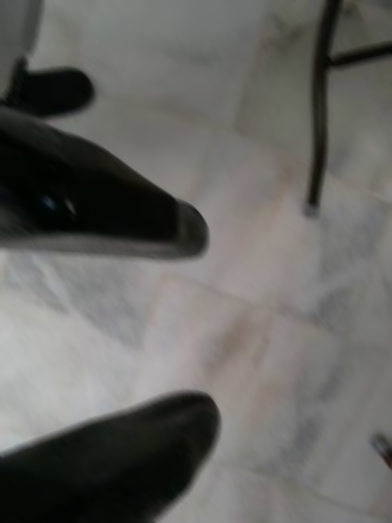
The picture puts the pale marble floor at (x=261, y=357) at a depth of 686 millimeters.
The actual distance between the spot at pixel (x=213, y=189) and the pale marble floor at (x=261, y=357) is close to 306 millimeters.
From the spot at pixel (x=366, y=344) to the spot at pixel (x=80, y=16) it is 752 millimeters.
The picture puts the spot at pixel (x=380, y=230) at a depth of 724 millimeters.
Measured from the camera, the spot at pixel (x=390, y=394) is 719 millimeters away.
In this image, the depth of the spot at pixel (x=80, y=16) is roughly 667 millimeters.
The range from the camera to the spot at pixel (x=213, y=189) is 684 millimeters.
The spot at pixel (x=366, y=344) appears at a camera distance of 713 millimeters.
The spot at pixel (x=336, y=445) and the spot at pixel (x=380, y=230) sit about 407 millimeters from each other.
